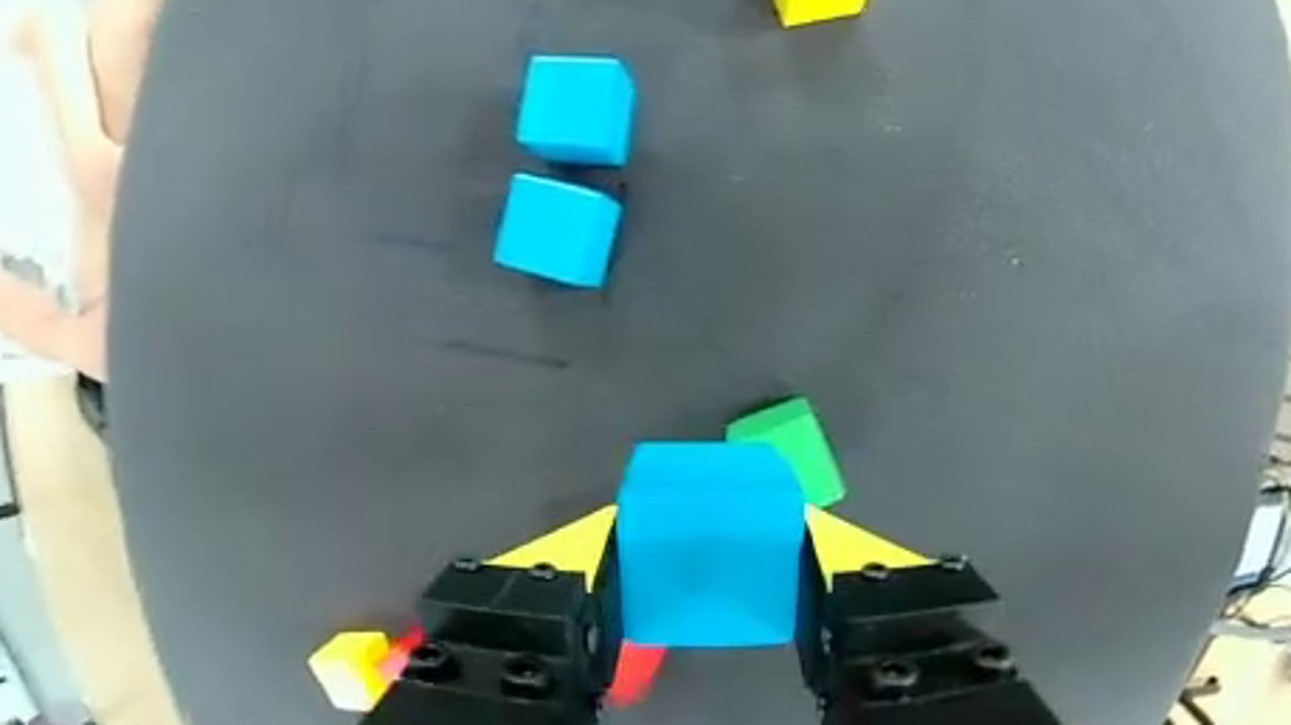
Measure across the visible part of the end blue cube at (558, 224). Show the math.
Actual span ≈ 3.0 cm
Edges: (546, 276), (569, 183)
Span in pixels = √((569 - 546)² + (276 - 183)²) = 96 px
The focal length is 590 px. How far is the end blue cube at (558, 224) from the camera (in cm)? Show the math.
Depth = focal length · actual span / span in pixels = 590 · 3.0 / 96 = 18.4 cm
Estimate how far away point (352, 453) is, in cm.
21.7
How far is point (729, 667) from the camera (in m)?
0.208
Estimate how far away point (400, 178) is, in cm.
21.4
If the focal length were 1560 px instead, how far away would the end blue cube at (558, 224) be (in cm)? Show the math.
Depth = focal length · actual span / span in pixels = 1560 · 3.0 / 96 = 48.8 cm
